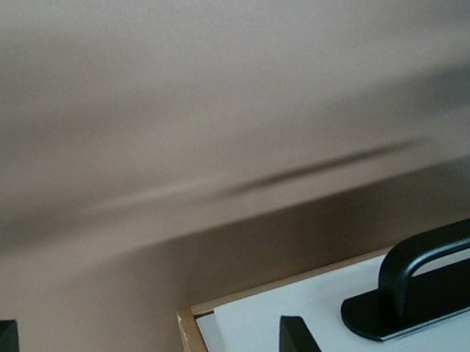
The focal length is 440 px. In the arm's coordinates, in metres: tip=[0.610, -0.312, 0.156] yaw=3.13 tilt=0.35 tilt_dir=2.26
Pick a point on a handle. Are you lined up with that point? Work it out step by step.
Handle: pixel (461, 275)
Going straight down, the gripper lands at: (109, 169)
Offset right in the picture ≈ 0.155 m
Offset up in the picture ≈ -0.015 m
Picture right, in the arm's axes = (cos(yaw), sin(yaw)) = (cos(3.13), sin(3.13)) = (-1.000, 0.012)
Picture up, in the arm's axes = (-sin(yaw), cos(yaw)) = (-0.012, -1.000)
Move = offset right × picture right + offset up × picture up = 0.155 × (-1.000, 0.012) + (-0.015) × (-0.012, -1.000) = (-0.155, 0.017) m
Target = tip + move = (0.610, -0.312) + (-0.155, 0.017) = (0.455, -0.295) m
Length of the move = √((-0.155)² + 0.017²) = 0.156 m
Lined up (within 0.02 m)? 0.156 ≥ 0.02, so no
